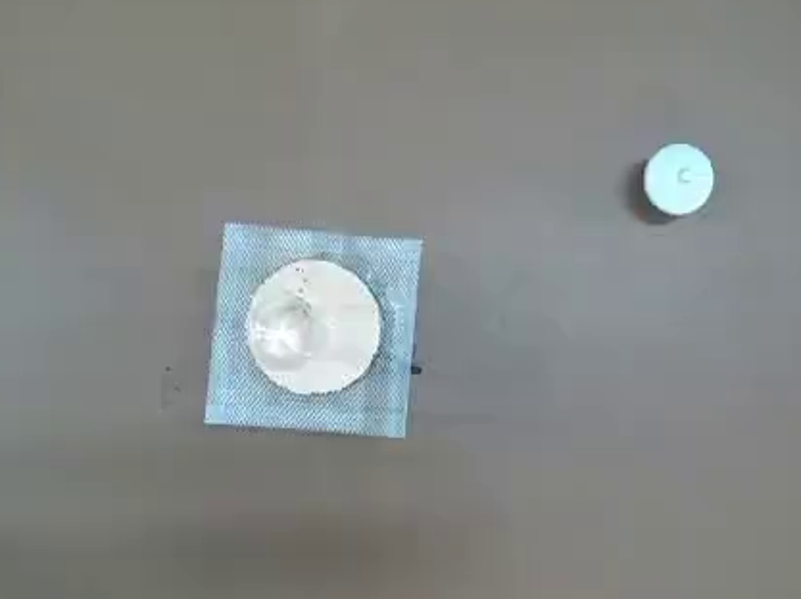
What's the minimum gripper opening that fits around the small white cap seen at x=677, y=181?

Probably around 5.3 centimetres.

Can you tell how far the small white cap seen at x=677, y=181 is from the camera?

Somewhere near 56.0 centimetres.

